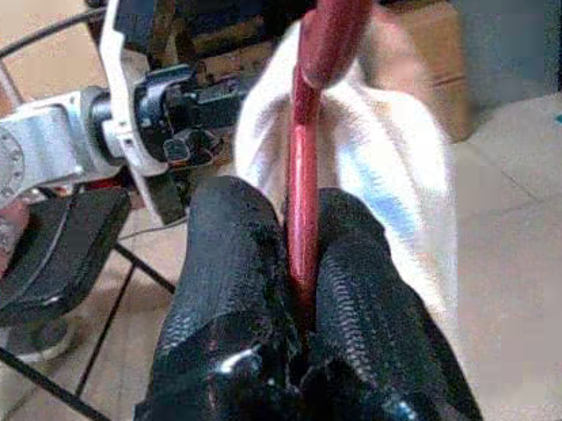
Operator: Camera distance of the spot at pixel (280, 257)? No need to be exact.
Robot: 7 cm.
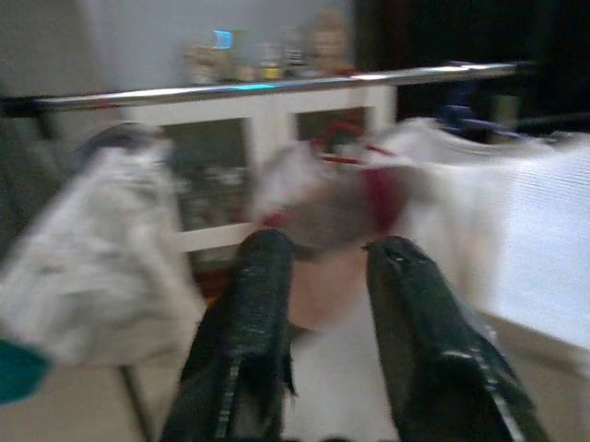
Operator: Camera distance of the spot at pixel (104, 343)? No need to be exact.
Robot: 49 cm.
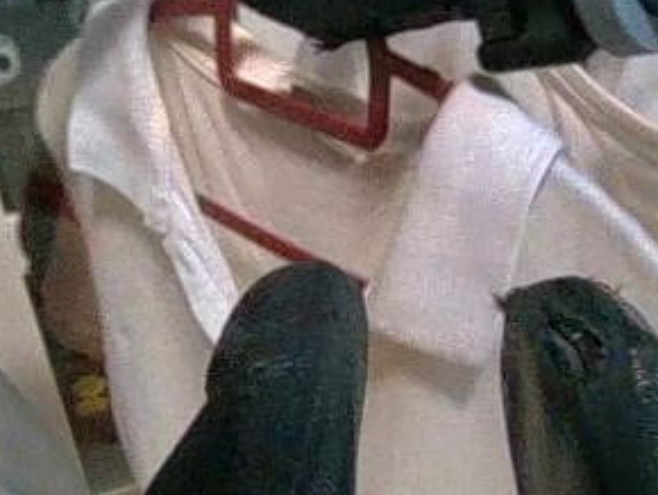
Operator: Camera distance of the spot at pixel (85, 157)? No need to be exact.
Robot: 33 cm.
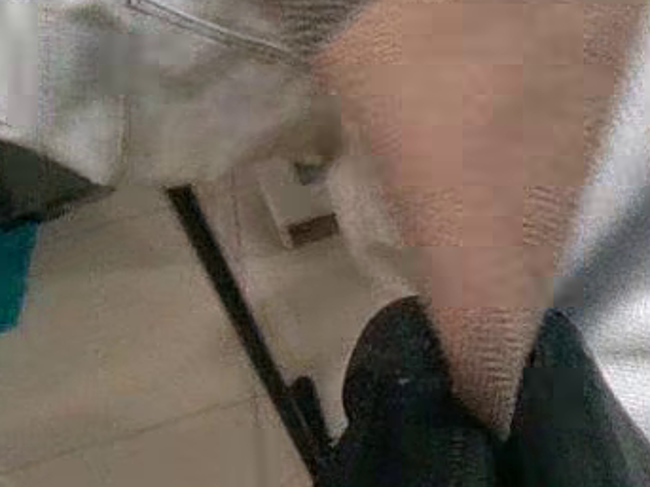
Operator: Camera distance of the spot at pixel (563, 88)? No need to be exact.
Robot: 8 cm.
